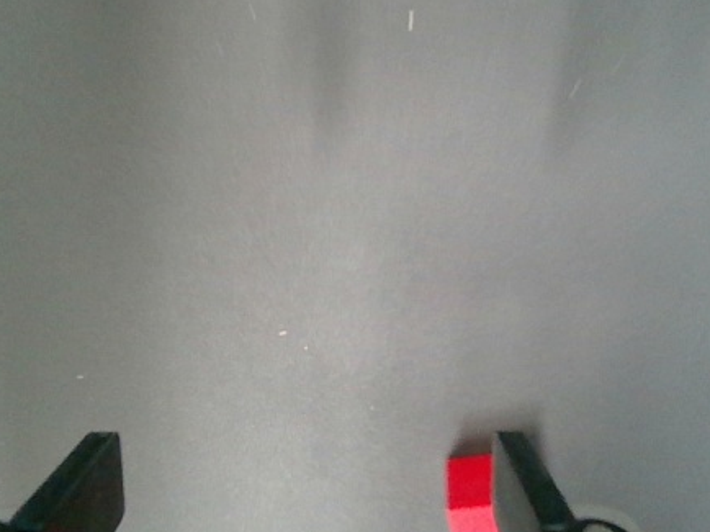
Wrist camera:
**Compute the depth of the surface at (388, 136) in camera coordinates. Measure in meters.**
0.263 meters

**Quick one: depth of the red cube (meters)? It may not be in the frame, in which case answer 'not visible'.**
0.289 meters

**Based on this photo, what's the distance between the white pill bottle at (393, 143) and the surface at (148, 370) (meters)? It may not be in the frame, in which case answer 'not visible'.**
not visible

